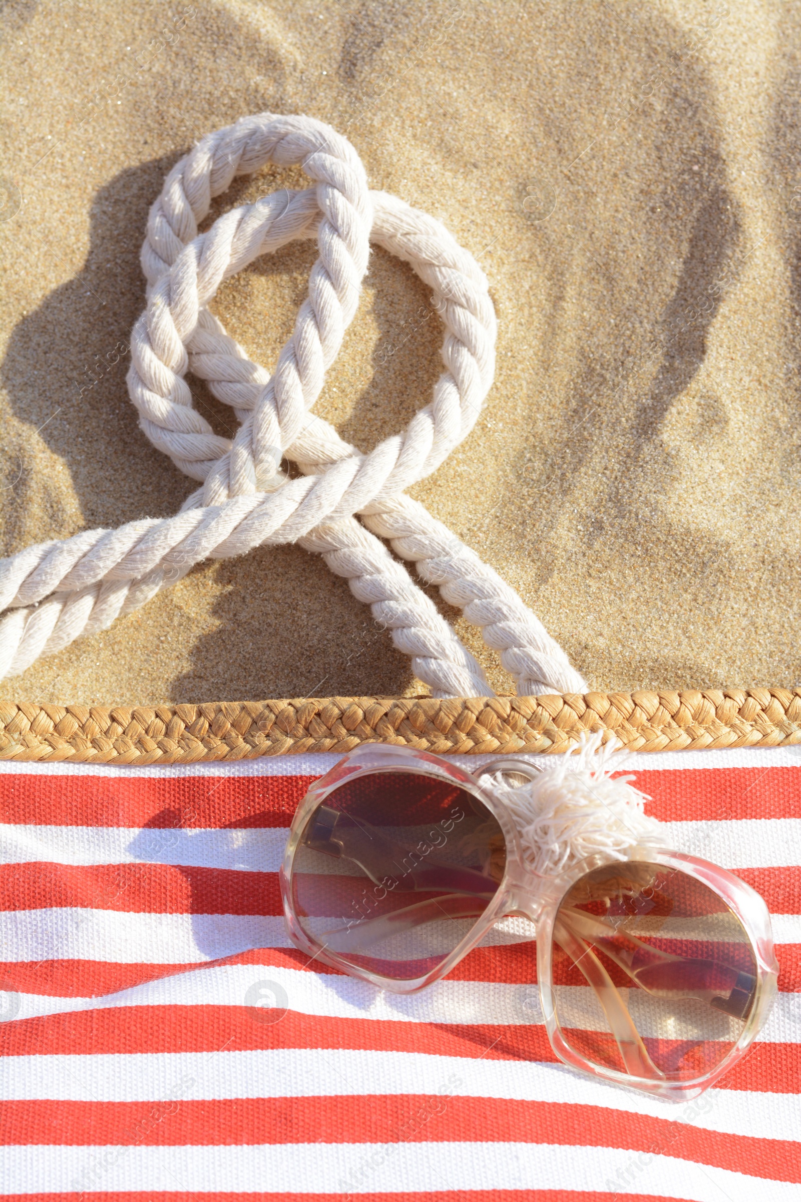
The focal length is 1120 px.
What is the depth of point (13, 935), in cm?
32.2
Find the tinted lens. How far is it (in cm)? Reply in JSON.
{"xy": [650, 972], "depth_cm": 31.2}
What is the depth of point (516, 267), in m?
0.393
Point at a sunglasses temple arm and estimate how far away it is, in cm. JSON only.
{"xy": [609, 1005], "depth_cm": 31.6}
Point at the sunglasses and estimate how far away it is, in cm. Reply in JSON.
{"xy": [591, 921], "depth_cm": 31.1}
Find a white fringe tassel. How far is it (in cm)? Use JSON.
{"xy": [579, 808], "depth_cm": 30.8}
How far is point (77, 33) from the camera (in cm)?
38.5
